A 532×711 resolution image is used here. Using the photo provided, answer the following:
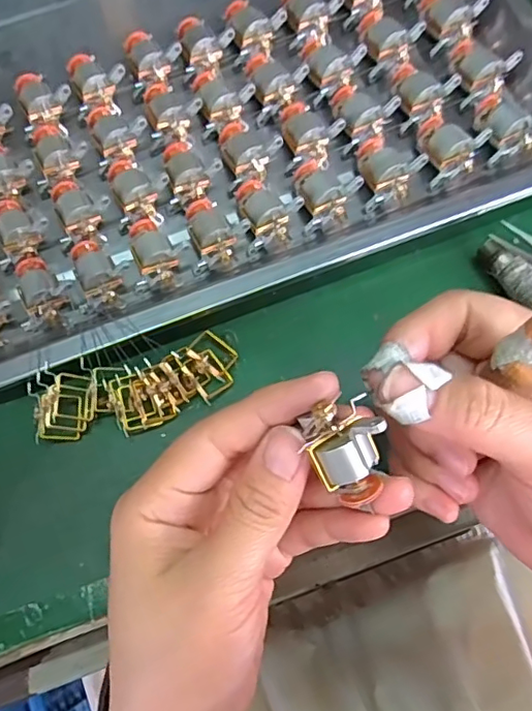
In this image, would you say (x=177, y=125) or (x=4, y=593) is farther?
(x=177, y=125)

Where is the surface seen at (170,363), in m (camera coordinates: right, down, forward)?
(-0.043, 0.006, 0.258)

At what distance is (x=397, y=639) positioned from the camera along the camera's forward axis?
422mm

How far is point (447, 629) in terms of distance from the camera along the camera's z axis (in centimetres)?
40.2

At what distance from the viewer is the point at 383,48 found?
32.7 cm

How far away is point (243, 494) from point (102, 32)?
0.291 meters

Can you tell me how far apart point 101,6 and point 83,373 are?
22.4 cm

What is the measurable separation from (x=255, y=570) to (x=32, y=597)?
119mm

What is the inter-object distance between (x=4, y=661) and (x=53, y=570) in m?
0.041

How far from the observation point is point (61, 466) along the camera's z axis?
9.96 inches

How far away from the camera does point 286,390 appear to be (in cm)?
17.4

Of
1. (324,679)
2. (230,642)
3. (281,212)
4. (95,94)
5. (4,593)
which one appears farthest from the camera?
(324,679)

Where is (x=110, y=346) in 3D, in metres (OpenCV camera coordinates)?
(-0.069, -0.002, 0.256)

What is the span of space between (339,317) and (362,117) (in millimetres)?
102

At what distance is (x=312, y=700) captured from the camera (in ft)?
1.288

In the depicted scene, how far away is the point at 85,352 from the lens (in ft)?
0.837

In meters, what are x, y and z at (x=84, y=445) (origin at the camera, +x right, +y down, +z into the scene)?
(-0.083, 0.043, 0.256)

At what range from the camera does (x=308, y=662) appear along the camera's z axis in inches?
17.12

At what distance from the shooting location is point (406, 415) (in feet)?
0.561

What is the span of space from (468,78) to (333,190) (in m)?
0.101

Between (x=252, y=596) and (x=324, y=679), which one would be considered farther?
(x=324, y=679)

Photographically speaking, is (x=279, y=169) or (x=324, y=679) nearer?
(x=279, y=169)

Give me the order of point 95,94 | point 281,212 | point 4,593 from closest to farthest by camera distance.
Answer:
point 4,593 < point 281,212 < point 95,94
